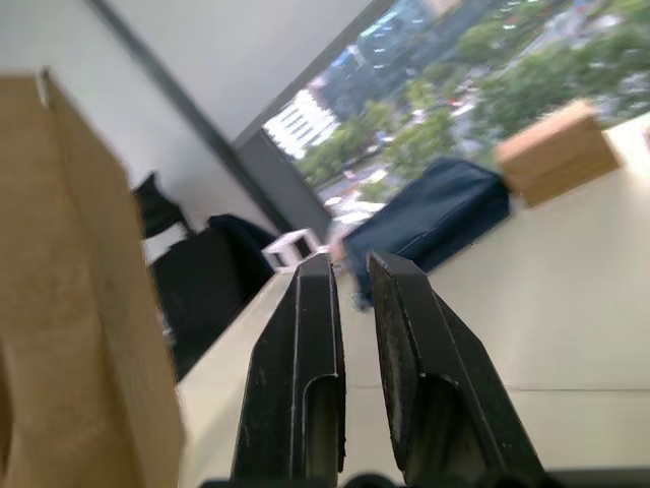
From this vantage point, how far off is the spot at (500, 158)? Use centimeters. Looks like 44 centimeters.
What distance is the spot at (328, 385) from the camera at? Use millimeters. Its depth is about 61 millimeters.
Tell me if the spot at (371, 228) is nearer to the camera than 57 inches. Yep
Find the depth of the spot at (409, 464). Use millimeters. That's 68 millimeters.
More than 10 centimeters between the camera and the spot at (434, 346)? Nope
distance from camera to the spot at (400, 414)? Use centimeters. It's 7 centimeters away.
